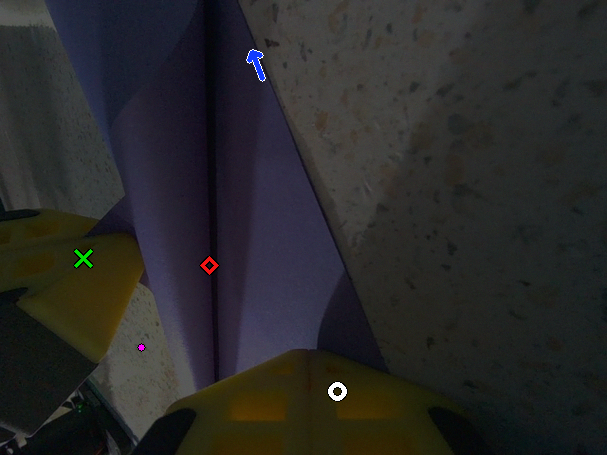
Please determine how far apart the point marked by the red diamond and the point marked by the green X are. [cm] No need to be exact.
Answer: 4 cm.
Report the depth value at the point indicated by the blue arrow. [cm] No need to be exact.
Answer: 8 cm.
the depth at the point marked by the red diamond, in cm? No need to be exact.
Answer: 11 cm.
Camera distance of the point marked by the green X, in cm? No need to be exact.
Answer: 11 cm.
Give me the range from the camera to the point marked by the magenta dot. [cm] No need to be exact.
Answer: 21 cm.
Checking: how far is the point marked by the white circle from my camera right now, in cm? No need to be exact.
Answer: 7 cm.
